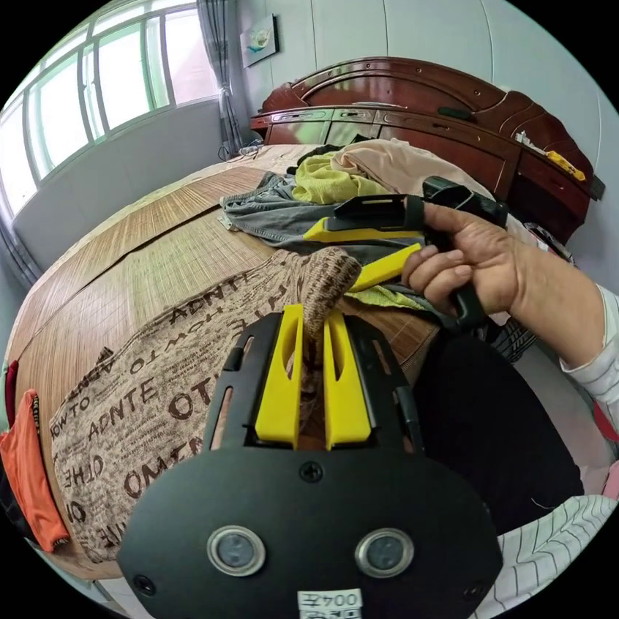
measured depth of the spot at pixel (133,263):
58.3 cm
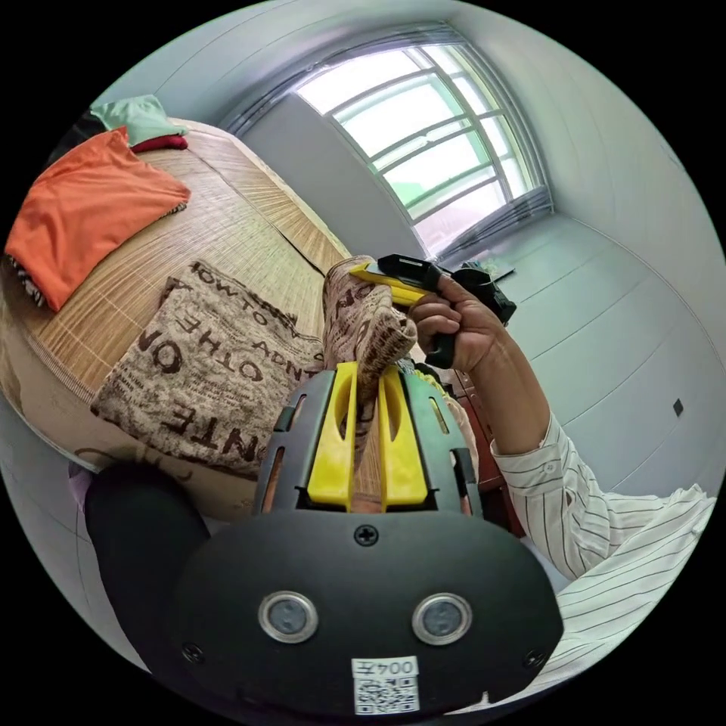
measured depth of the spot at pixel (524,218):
222.7 cm
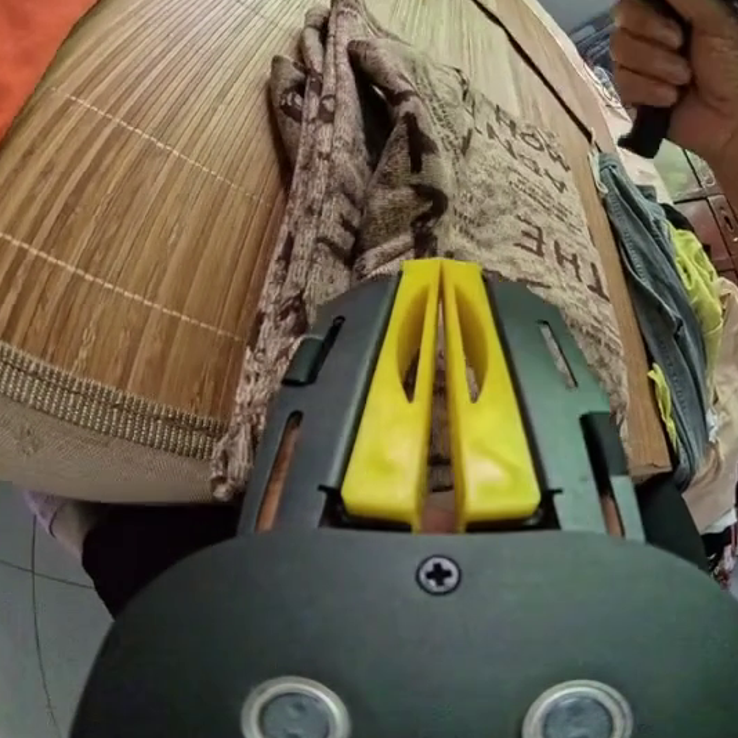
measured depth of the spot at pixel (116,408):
15.0 cm
